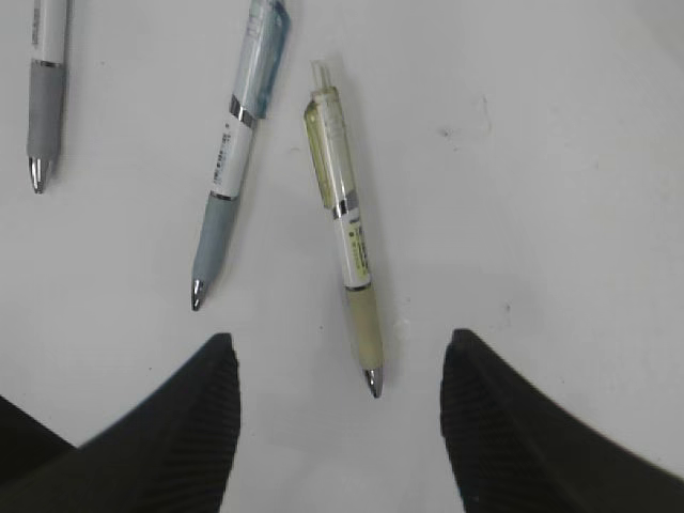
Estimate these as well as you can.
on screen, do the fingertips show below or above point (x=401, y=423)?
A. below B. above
B. above
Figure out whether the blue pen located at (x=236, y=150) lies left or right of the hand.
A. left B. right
A. left
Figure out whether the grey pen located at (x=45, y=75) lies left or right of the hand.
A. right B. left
B. left
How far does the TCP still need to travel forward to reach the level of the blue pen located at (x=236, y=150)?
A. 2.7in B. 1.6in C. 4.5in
C. 4.5in
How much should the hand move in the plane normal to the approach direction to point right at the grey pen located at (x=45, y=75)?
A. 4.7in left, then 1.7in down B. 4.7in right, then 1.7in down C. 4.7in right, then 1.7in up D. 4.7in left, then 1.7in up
D. 4.7in left, then 1.7in up
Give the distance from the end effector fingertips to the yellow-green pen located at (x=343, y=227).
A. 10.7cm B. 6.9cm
A. 10.7cm
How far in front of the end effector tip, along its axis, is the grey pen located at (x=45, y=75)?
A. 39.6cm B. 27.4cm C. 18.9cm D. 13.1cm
D. 13.1cm
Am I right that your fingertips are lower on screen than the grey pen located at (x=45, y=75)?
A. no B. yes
B. yes
